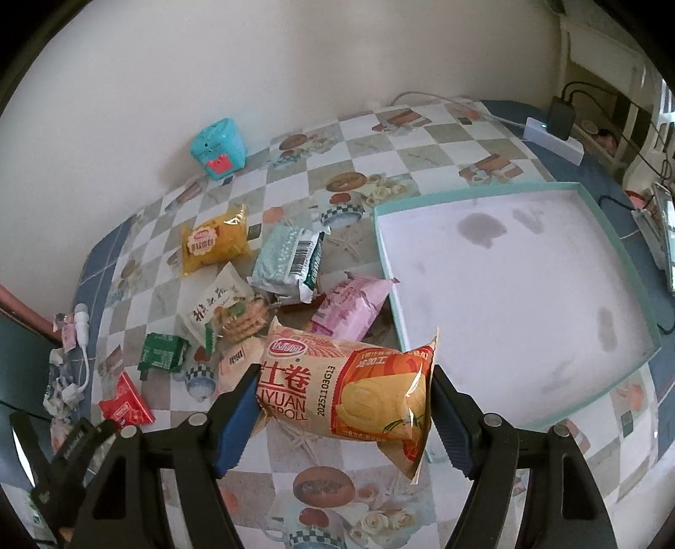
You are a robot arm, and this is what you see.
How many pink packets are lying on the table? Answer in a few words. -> One pink packet.
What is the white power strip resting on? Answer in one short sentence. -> The white power strip is on the table.
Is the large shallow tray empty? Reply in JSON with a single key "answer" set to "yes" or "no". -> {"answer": "yes"}
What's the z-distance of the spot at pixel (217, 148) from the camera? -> 35 cm
